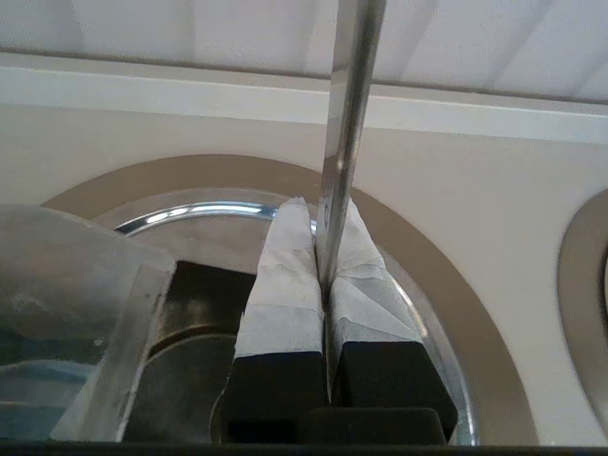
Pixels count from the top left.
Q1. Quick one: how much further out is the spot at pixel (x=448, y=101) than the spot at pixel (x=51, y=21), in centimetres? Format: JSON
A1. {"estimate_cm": 7.1}

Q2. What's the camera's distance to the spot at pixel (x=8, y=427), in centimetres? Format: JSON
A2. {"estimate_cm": 15.4}

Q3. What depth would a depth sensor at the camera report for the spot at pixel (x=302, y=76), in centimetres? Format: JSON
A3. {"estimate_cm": 31.0}

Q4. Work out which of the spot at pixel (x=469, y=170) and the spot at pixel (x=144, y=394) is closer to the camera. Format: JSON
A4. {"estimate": "spot at pixel (x=144, y=394)"}

